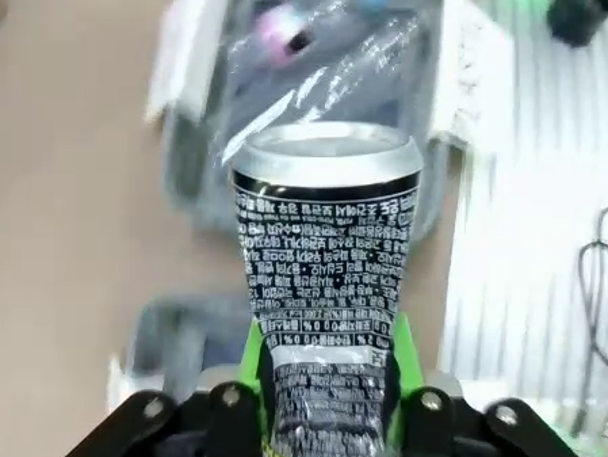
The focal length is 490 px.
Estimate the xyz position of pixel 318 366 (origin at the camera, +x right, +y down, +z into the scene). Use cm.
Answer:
(0.4, 3.7, 12.7)

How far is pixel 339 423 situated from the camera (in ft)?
0.429

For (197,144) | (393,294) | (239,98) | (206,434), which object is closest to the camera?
(206,434)

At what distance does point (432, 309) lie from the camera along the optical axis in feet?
1.436

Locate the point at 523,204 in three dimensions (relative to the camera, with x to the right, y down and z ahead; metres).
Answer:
(0.275, -0.030, 0.575)

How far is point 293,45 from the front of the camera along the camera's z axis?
0.439 metres

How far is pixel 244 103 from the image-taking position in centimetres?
47.7

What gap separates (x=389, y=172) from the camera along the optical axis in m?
0.107

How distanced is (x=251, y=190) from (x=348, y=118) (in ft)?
1.218

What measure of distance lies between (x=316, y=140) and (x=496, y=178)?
1.724ft

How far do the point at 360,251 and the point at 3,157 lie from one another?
55.5cm

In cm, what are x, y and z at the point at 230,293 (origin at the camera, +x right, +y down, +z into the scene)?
(-6.9, 6.1, 45.8)

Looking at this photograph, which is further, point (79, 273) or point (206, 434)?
point (79, 273)

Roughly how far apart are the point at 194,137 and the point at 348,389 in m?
0.339

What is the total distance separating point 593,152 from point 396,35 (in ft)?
1.073

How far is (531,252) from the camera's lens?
0.564 metres

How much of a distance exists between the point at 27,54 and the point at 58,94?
0.091 metres

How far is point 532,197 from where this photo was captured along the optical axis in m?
0.575

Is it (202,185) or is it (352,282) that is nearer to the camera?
(352,282)

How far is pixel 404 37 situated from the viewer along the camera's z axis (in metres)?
0.467

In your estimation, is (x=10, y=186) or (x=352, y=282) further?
(x=10, y=186)

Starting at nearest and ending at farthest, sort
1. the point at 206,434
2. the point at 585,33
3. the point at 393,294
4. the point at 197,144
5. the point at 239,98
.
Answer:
the point at 206,434
the point at 393,294
the point at 197,144
the point at 239,98
the point at 585,33

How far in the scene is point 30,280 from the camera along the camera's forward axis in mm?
485
